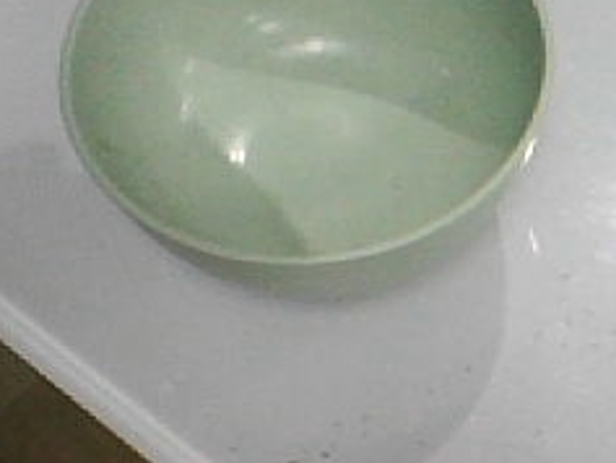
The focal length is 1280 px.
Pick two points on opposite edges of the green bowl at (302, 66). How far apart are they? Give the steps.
True span ≈ 12.9 cm
Opposite edges: (63, 72), (544, 72)
Apparent span = 544 − 63 = 481 px
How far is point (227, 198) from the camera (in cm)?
38.2
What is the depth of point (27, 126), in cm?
41.1
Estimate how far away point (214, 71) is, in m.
0.391
